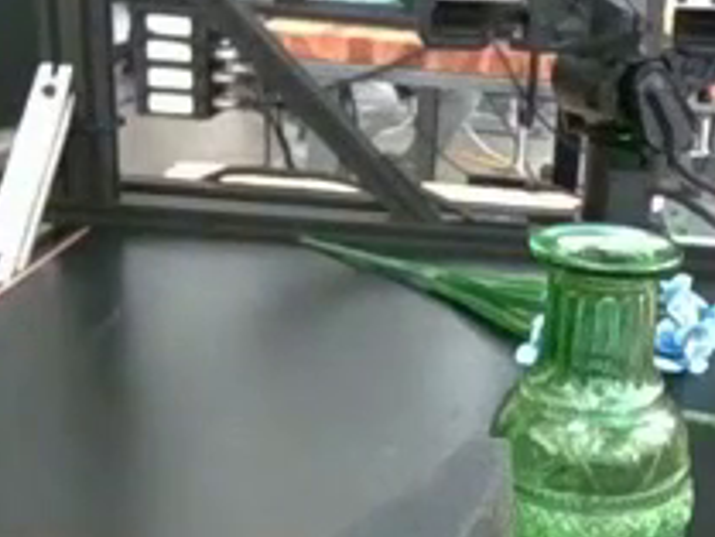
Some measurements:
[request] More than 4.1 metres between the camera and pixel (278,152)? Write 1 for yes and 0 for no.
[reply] 0
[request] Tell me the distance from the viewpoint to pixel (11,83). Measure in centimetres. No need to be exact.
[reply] 436
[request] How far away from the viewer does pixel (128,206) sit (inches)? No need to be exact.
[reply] 32
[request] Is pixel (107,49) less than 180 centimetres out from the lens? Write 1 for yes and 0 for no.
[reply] 1
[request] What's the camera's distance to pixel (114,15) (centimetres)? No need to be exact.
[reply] 78
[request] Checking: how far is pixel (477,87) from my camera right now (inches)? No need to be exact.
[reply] 69
